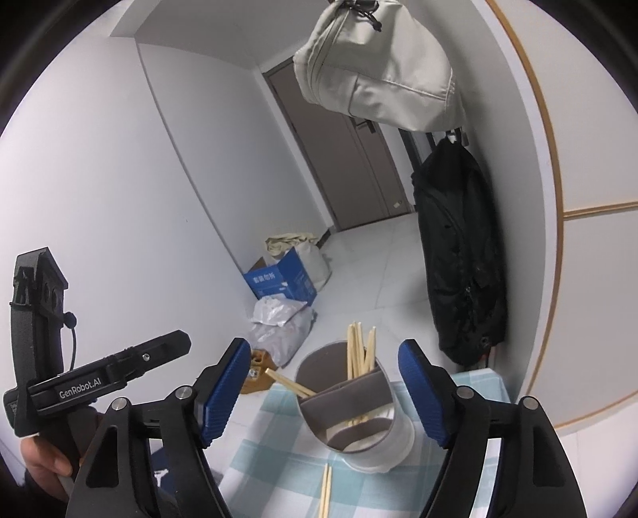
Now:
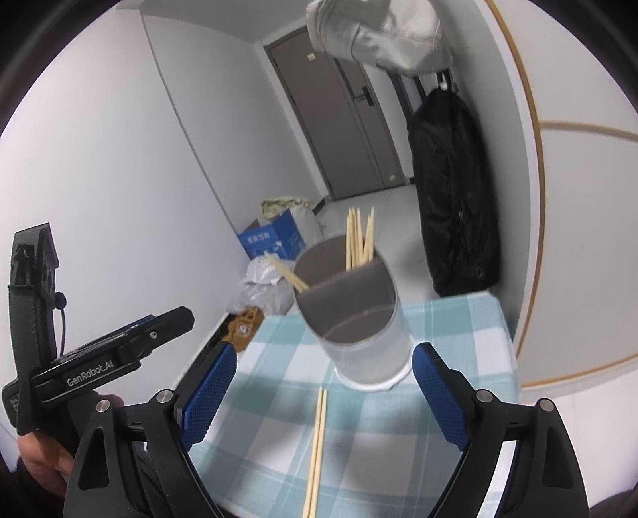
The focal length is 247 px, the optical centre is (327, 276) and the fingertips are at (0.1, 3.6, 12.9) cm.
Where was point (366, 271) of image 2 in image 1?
[367, 381]
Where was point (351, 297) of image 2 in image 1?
[352, 400]
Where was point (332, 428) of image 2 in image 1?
[336, 501]
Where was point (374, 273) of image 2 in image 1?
[374, 382]
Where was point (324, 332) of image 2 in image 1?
[326, 438]
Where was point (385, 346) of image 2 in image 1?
[383, 448]
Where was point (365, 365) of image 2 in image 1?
[365, 460]
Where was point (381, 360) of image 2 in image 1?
[380, 456]
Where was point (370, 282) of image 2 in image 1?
[370, 390]
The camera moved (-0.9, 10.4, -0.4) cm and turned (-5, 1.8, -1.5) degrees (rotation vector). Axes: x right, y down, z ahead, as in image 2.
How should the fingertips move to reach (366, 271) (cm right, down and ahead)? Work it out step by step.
Same point in image 1: (367, 381)
Lens distortion: too large to triangulate
Estimated depth: about 27.8 cm
Right of the camera = (x - centre x) * depth / focal length = (366 - 327) * 27.8 / 247 = 4.4 cm
Down from the camera = (y - centre y) * depth / focal length = (271 - 276) * 27.8 / 247 = -0.6 cm
Offset = (right, down, depth) - fingertips = (4.4, -0.6, 27.8) - (0.1, 3.6, 12.9) = (4.3, -4.2, 14.9) cm
Would closing now pinch that exact spot? no
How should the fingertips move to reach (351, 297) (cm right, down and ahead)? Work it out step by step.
Same point in image 1: (352, 400)
Lens distortion: too large to triangulate
Estimated depth: about 29.1 cm
Right of the camera = (x - centre x) * depth / focal length = (351 - 327) * 29.1 / 247 = 2.8 cm
Down from the camera = (y - centre y) * depth / focal length = (297 - 276) * 29.1 / 247 = 2.5 cm
Offset = (right, down, depth) - fingertips = (2.8, 2.5, 29.1) - (0.1, 3.6, 12.9) = (2.7, -1.1, 16.2) cm
Would closing now pinch that exact spot? no
